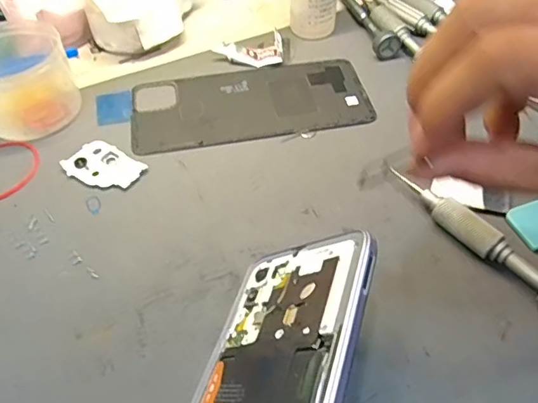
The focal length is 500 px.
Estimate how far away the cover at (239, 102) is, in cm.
33.9
